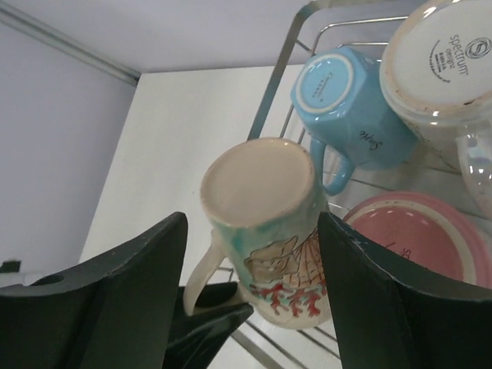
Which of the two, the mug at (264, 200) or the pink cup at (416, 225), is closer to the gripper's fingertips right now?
The mug
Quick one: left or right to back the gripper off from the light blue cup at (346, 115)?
Left
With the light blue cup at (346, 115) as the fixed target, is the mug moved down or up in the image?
Up
